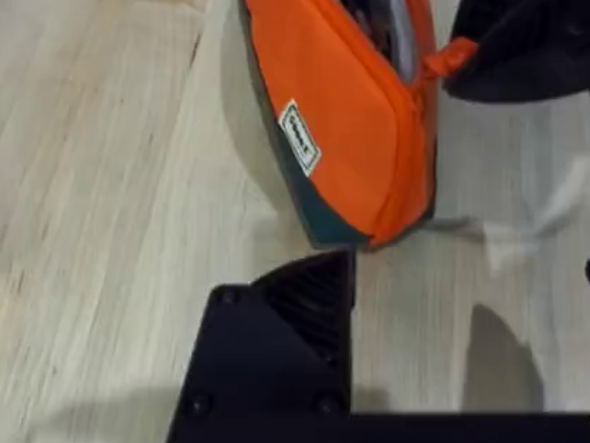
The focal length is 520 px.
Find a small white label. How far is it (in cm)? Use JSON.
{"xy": [307, 151], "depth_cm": 27.3}
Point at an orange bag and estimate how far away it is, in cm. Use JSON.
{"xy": [351, 118], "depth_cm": 24.7}
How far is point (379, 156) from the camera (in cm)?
24.9
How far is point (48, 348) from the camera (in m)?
0.265
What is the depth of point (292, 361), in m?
0.138
